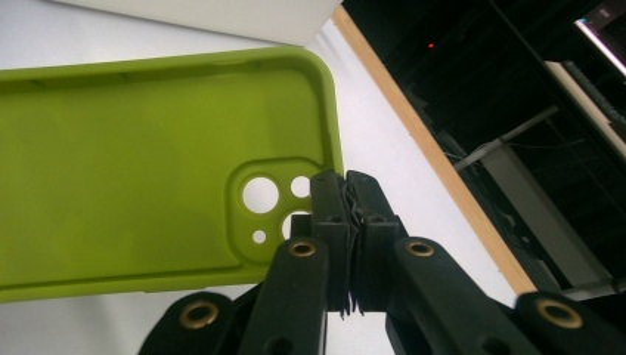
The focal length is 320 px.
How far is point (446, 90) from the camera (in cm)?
199.2
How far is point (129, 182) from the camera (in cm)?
9.5
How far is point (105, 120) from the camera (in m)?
0.10
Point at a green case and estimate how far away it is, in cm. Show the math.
Position in the image: (139, 139)
Opposite edges: (156, 59), (175, 289)
Size in the image = √((175 - 156)² + (289 - 59)²) = 231 px
True size ≈ 6.6 cm
Distance = focal length × true size / size in the image = 320 × 6.6 / 231 = 9.1 cm
